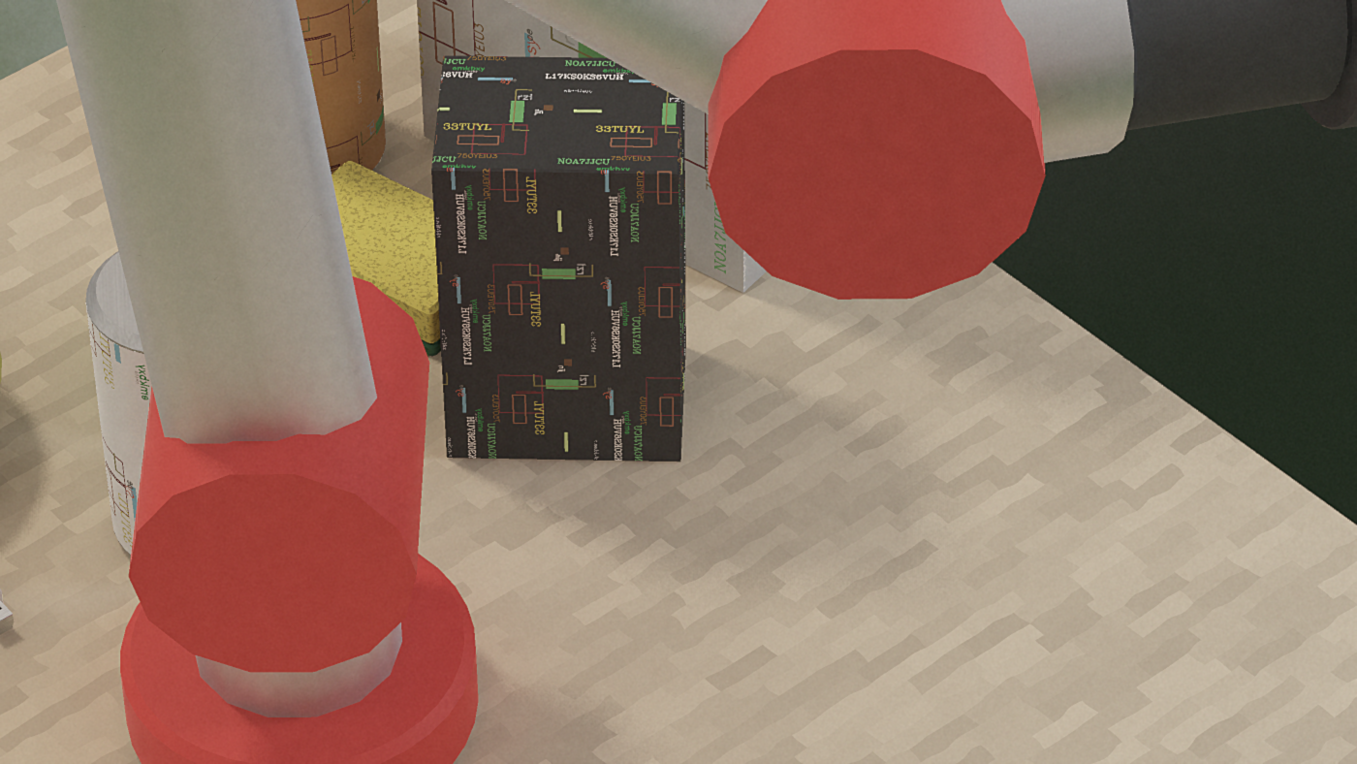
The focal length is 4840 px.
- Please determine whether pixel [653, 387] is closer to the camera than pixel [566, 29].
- no
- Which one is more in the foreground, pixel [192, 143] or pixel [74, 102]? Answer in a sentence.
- Between pixel [192, 143] and pixel [74, 102], the one that comes first in depth is pixel [192, 143].
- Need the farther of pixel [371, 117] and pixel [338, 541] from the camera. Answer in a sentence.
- Of pixel [371, 117] and pixel [338, 541], the one with the larger depth is pixel [371, 117].
